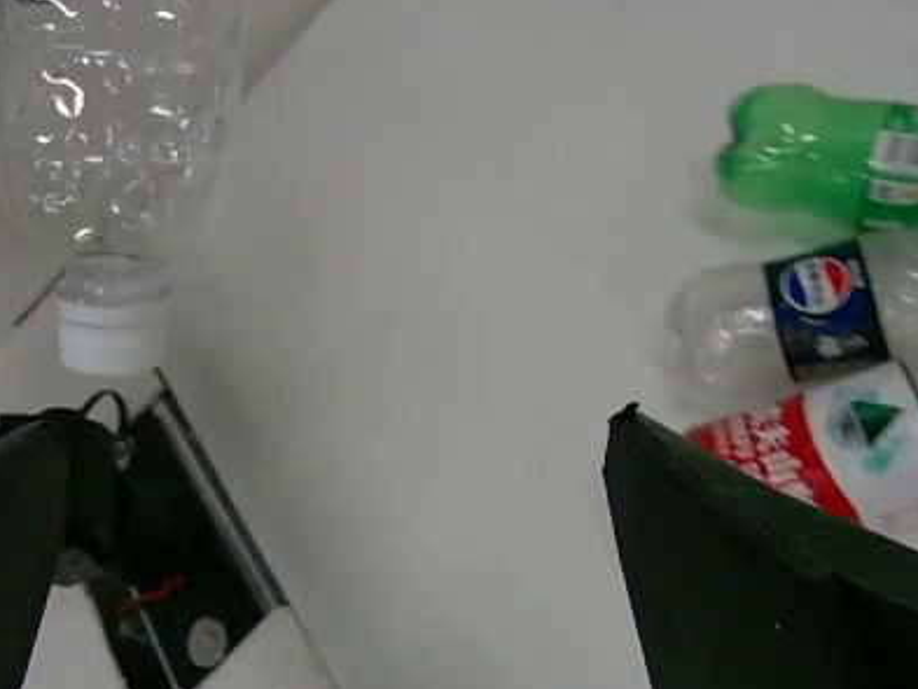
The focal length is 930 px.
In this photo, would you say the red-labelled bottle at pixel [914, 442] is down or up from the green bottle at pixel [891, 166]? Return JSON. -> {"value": "down"}
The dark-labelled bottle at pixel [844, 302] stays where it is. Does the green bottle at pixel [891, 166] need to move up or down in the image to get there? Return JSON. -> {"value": "down"}
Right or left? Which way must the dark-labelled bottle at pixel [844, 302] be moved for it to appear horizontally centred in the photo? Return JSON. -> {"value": "left"}
